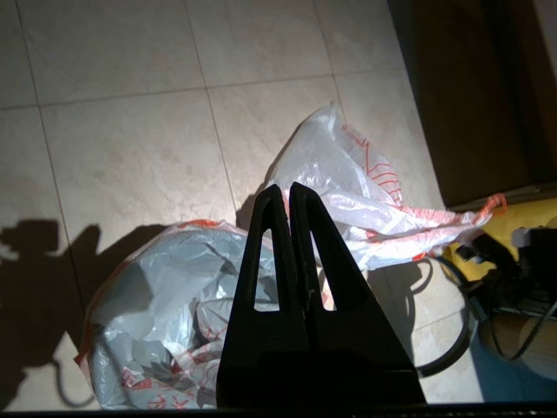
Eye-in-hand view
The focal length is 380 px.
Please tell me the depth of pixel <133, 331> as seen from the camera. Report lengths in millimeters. 431 mm
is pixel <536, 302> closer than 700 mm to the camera Yes
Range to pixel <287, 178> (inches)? 28.4 in
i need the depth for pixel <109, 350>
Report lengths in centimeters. 40.2 cm
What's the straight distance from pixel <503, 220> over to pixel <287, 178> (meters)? 0.395 m
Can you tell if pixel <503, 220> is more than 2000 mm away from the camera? No
